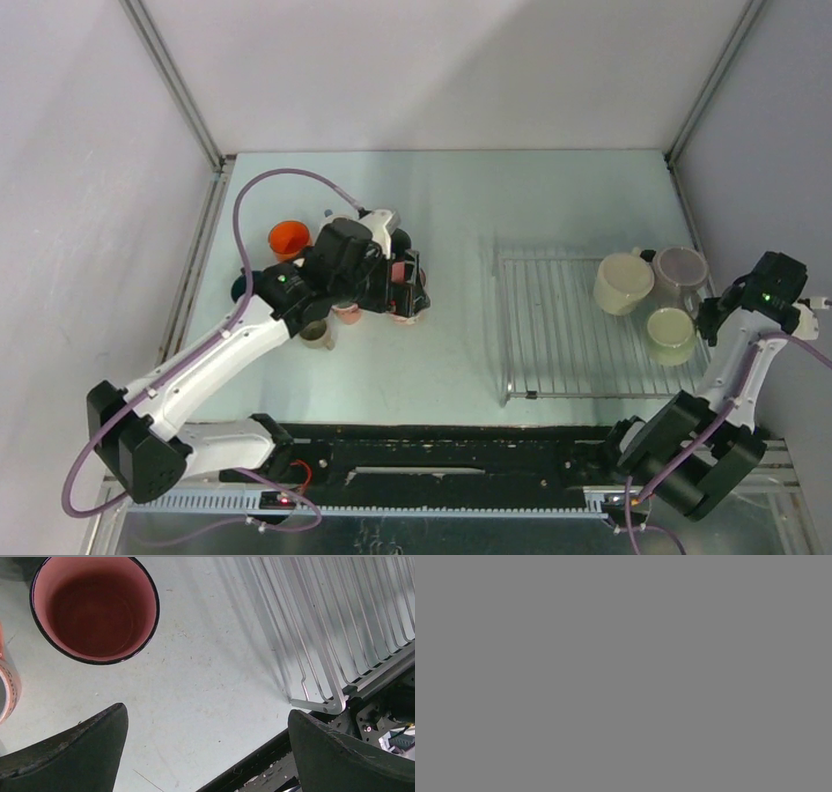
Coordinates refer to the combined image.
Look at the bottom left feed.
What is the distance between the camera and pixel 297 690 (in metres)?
0.414

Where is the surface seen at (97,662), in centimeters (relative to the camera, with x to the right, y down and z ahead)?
(-7.8, -0.8, 20.0)

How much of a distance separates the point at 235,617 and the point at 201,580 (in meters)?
0.064

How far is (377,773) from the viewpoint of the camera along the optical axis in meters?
0.069

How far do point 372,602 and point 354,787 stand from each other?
46.9cm

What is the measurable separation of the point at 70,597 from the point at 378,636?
467 millimetres

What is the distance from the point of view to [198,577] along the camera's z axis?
34.8 cm

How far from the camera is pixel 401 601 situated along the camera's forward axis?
1.597 feet

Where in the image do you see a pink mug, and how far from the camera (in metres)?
(95,599), 0.304 metres

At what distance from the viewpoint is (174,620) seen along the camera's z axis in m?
0.339

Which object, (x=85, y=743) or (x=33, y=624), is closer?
(x=85, y=743)

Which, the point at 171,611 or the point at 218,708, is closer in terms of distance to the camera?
the point at 171,611

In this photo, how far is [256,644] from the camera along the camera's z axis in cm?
38.4

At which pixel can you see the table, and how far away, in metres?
[212, 655], 0.360 metres

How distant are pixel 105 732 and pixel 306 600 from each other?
0.249 meters

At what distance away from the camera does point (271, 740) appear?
1.332ft

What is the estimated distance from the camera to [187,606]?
1.129ft

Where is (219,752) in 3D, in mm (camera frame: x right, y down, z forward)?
(17, 104, 371)

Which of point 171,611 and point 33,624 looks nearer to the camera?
point 33,624
